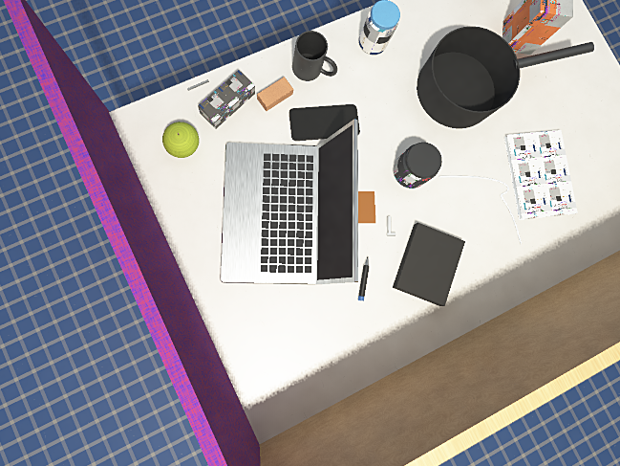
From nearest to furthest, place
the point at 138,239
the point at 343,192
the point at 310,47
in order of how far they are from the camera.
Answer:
the point at 138,239, the point at 343,192, the point at 310,47

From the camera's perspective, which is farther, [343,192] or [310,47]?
[310,47]

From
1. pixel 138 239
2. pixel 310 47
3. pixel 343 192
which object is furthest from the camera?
pixel 310 47

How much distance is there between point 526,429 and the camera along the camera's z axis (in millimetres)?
1851

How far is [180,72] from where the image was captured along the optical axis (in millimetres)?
1878

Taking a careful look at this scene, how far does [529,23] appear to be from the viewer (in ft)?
3.75

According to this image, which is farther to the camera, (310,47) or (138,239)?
(310,47)

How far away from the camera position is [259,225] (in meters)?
1.14

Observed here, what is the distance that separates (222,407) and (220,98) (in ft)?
2.11

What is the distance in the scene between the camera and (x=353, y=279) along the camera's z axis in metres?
0.96

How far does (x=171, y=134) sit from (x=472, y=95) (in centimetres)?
70.6

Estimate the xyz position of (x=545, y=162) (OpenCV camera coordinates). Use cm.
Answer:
(55.4, -16.6, 122.7)

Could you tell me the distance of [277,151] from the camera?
1.16 meters

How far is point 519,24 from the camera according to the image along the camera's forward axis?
118.9 cm

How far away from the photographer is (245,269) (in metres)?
1.12

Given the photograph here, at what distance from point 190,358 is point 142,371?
3.641 ft

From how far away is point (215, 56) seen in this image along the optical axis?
6.233ft

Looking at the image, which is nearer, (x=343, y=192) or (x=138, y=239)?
(x=138, y=239)

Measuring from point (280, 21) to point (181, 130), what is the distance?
104.9cm

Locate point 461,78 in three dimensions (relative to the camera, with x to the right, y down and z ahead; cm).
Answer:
(36.4, -36.9, 124.3)

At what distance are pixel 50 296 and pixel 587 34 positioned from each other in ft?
5.79

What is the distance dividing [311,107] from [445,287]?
0.50 metres

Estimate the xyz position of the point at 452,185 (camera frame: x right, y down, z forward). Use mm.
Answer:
(330, -111, 1211)
